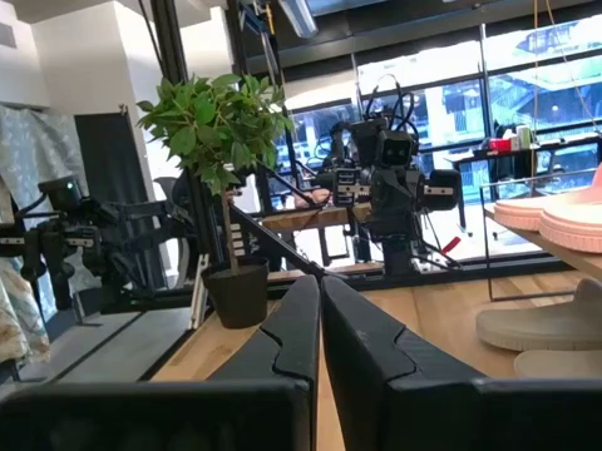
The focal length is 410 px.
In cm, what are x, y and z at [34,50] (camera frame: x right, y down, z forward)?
(-224.1, -147.0, 332.8)

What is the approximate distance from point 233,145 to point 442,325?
15.87 inches

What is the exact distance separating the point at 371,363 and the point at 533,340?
18.85 inches

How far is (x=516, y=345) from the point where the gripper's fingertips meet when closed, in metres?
0.450

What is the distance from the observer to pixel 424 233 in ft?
2.505

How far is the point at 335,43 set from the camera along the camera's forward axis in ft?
12.773

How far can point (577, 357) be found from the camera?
413 millimetres

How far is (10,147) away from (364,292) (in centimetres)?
298.6

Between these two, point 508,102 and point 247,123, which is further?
point 508,102

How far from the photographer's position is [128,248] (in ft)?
2.932

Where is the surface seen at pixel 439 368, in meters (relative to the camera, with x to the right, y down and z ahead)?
(0.021, 0.022, 0.062)

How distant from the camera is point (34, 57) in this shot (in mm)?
3308

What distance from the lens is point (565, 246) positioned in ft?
1.153

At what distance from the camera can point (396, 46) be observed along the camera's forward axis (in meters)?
3.861

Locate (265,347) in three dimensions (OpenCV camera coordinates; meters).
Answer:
(-0.006, 0.020, 0.066)

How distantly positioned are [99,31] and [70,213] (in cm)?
316.5

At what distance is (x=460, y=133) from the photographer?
3943 millimetres

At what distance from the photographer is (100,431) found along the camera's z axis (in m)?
0.034

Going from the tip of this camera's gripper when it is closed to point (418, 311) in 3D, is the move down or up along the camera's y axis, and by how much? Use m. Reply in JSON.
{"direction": "down", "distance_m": 0.116}

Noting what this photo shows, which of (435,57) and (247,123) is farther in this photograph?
(435,57)

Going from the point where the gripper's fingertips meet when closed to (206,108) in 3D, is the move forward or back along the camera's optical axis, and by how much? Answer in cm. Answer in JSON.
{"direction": "forward", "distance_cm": 48.3}

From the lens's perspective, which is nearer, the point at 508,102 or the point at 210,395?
the point at 210,395

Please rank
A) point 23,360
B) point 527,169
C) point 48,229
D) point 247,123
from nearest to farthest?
point 247,123 < point 48,229 < point 23,360 < point 527,169

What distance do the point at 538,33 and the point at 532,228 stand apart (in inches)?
165.12

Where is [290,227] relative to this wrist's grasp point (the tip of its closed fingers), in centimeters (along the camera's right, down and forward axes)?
(-5.8, -1.0, 177.4)

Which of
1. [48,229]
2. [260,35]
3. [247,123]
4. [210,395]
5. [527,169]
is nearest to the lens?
[210,395]

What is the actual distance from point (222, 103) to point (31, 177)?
9.607 feet
